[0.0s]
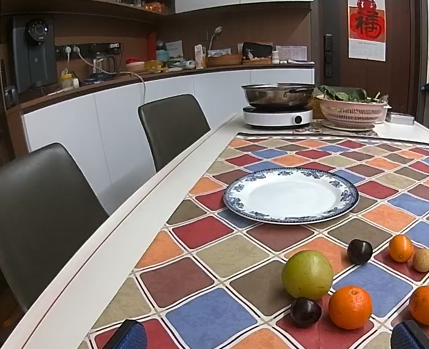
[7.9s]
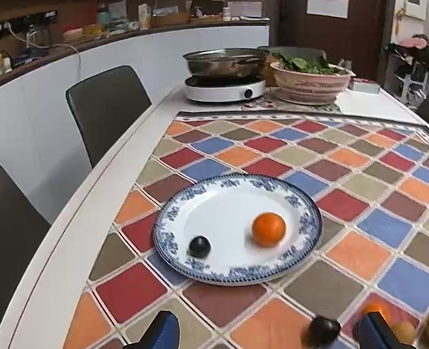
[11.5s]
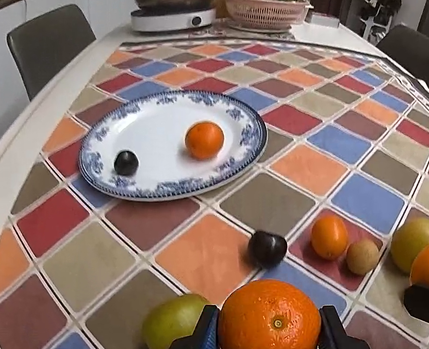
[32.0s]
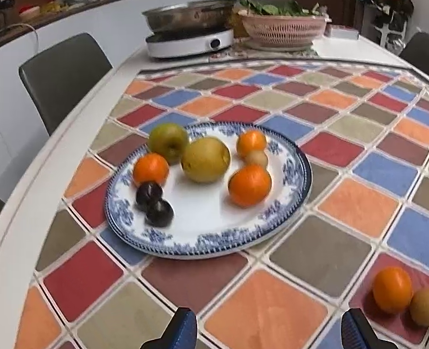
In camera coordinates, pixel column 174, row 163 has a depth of 0.35 metres.
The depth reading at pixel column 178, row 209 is 0.29 metres.
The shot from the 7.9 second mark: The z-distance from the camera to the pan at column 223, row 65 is 0.80 metres.
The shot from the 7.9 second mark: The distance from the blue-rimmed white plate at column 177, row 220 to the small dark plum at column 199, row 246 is 0.08 metres.
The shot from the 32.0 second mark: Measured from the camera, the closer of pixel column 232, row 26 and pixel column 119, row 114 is pixel column 119, row 114.
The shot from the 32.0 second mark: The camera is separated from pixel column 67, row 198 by 0.33 metres.
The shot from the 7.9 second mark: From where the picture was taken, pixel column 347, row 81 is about 0.77 metres away.
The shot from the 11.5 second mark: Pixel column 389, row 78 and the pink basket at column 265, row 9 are 0.35 metres apart.
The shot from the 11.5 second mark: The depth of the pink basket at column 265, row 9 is 0.68 metres.
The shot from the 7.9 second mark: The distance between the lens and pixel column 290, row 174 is 0.48 metres.
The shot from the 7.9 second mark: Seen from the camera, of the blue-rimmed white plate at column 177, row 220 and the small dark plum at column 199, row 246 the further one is the blue-rimmed white plate.
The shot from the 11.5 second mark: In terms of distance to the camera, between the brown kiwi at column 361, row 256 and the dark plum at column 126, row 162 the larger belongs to the dark plum.
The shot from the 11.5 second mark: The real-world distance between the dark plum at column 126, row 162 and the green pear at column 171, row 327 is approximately 0.18 metres.
